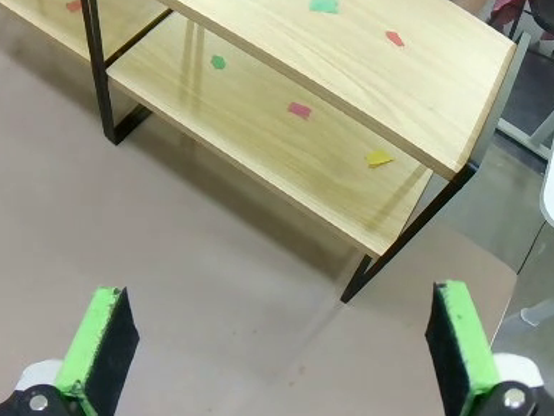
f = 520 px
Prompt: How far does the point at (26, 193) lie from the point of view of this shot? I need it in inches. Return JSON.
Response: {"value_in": 26.5}

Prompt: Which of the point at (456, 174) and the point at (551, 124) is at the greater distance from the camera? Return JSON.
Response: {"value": "point at (551, 124)"}

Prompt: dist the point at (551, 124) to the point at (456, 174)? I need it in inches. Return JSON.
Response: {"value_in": 68.4}

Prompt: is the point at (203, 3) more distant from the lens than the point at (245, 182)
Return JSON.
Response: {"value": false}

